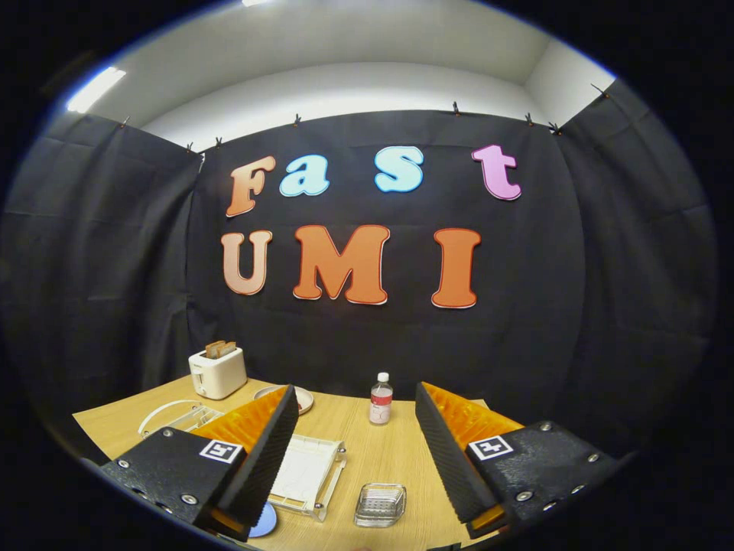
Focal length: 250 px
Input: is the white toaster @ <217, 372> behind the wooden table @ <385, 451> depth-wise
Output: yes
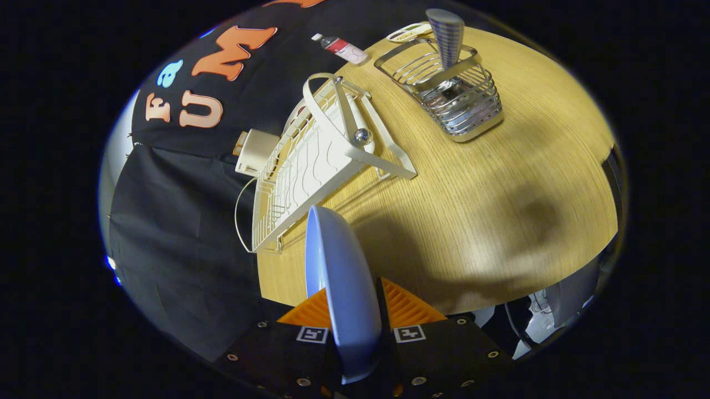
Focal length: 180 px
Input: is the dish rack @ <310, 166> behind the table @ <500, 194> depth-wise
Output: yes
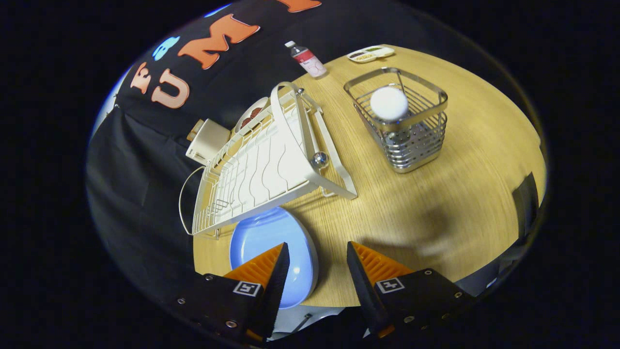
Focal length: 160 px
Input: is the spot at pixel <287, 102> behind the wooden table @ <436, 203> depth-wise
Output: yes
